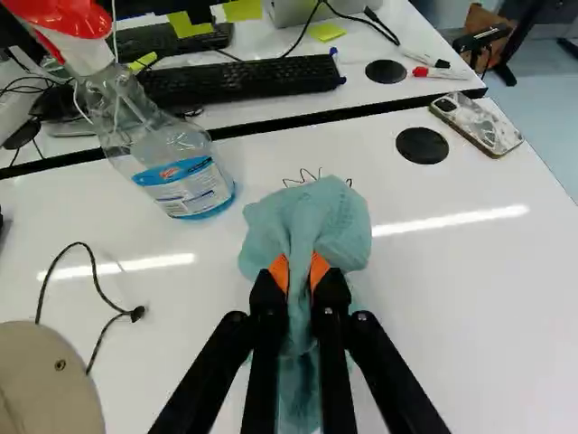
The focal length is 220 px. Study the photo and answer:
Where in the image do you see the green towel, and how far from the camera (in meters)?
[312,217], 0.147 meters

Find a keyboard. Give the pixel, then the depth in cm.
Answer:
[244, 82], 44.1 cm

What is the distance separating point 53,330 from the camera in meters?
0.282

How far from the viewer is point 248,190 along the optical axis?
0.367 m

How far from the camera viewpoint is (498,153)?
359 mm

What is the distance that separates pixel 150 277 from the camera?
308 mm

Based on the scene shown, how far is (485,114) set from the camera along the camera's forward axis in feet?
1.314

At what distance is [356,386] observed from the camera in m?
0.238

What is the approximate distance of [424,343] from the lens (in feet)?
0.833

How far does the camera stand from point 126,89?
0.189m

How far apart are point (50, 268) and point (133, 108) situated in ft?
1.012

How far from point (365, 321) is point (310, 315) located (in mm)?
31

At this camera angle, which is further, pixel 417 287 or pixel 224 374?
pixel 417 287

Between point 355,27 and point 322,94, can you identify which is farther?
point 355,27

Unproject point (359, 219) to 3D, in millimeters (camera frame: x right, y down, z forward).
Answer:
(47, -5, 161)

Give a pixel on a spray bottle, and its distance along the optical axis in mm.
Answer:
[184, 164], 252 mm

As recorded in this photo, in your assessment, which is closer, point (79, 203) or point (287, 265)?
point (287, 265)

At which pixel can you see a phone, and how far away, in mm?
(477, 125), 389 mm

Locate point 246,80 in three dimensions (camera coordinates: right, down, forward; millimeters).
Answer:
(-105, -298, 443)

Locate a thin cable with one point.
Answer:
(94, 272)

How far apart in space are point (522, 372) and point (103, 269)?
55.9 cm

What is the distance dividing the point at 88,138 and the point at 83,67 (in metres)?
0.383
